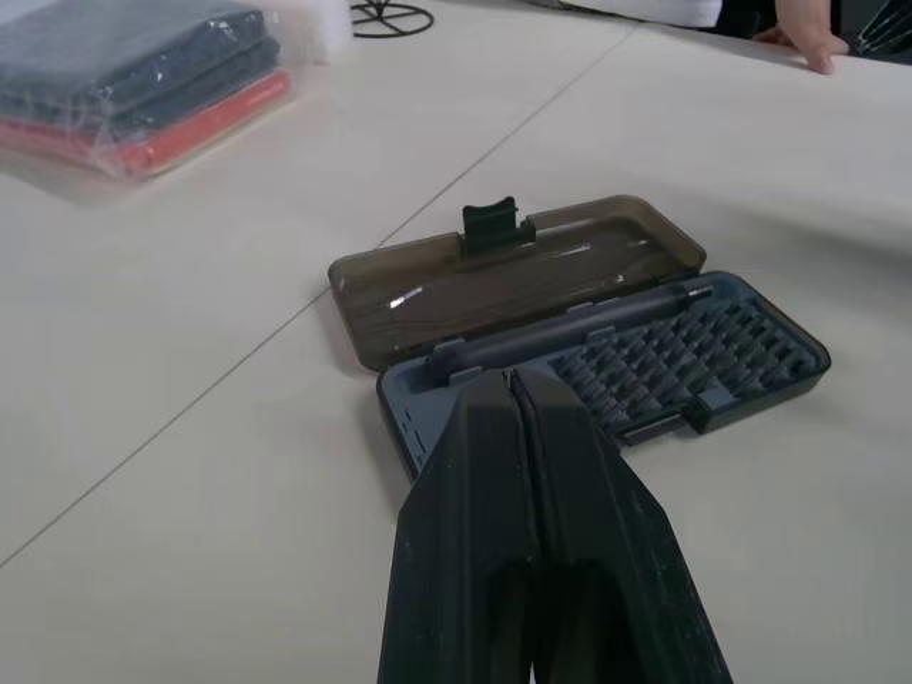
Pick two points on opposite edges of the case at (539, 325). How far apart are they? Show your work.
Real size ≈ 20.2 cm
Edge pixels: (357, 355), (756, 291)
Size in pixels = √((756 − 357)² + (355 − 291)²) = 404 px
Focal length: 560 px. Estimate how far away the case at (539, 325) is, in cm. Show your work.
Distance from the camera = focal length × real size ÷ size in pixels = 560 × 20.2 ÷ 404 = 28.0 cm
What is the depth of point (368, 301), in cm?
29.7
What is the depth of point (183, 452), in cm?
23.9
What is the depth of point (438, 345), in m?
0.254
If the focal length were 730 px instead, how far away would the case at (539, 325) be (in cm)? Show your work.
Distance from the camera = focal length × real size ÷ size in pixels = 730 × 20.2 ÷ 404 = 36.5 cm
